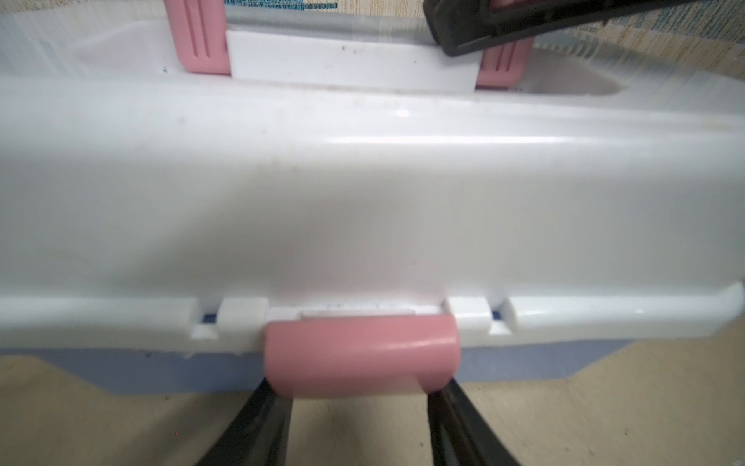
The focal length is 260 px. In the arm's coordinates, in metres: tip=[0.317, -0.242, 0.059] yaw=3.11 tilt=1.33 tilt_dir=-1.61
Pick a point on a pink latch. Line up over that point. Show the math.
Pink latch: pixel (361, 359)
Where the gripper would land: (355, 375)
Error right in the picture ≈ 0.000 m
Error up in the picture ≈ -0.010 m, after correcting for the viewing angle (in raw pixels, the point is above the landing spot)
Picture right, in the arm's axes = (cos(yaw), sin(yaw)) = (cos(3.11), sin(3.11)) = (-1.000, 0.032)
Picture up, in the arm's axes = (-sin(yaw), cos(yaw)) = (-0.032, -1.000)
Move = error right × picture right + error up × picture up = 0.000 × (-1.000, 0.032) + (-0.010) × (-0.032, -1.000) = (0.000, 0.010) m
New position = tip + move = (0.317, -0.242) + (0.000, 0.010) = (0.317, -0.232) m
Distance to move = √(0.000² + 0.010²) = 0.010 m
Lined up before moving (within 0.02 m)? 0.010 < 0.02, so yes
